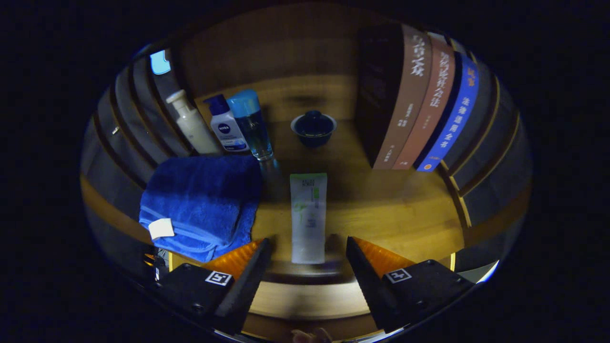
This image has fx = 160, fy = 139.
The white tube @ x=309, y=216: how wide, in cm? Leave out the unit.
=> 4.5
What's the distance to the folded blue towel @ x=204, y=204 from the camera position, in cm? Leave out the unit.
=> 15.2
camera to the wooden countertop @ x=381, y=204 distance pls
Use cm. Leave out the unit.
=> 20.5
